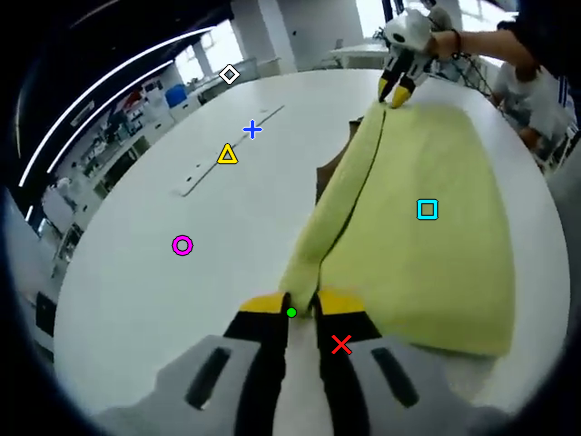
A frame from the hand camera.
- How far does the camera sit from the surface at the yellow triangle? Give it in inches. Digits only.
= 12.1
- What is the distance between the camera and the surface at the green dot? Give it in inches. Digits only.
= 5.0
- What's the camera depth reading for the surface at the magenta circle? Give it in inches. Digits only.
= 7.6
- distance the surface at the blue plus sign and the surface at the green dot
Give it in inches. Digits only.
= 13.2
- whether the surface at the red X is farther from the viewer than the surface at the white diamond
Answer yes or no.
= no
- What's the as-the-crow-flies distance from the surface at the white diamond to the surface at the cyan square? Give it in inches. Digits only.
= 110.9
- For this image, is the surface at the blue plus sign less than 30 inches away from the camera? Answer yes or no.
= yes
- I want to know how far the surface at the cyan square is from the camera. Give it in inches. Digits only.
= 5.6
